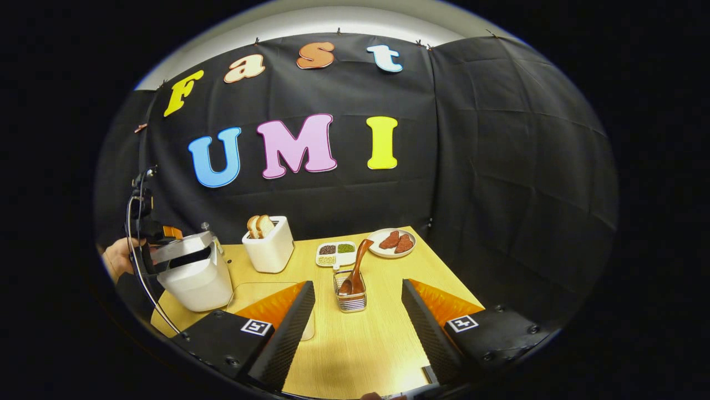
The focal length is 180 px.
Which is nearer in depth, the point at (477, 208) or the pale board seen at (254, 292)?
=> pale board seen at (254, 292)
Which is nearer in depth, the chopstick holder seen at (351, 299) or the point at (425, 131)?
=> chopstick holder seen at (351, 299)
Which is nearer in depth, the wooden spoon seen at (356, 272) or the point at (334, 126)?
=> wooden spoon seen at (356, 272)
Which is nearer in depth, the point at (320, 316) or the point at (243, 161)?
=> point at (320, 316)
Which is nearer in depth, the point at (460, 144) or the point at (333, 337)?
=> point at (333, 337)
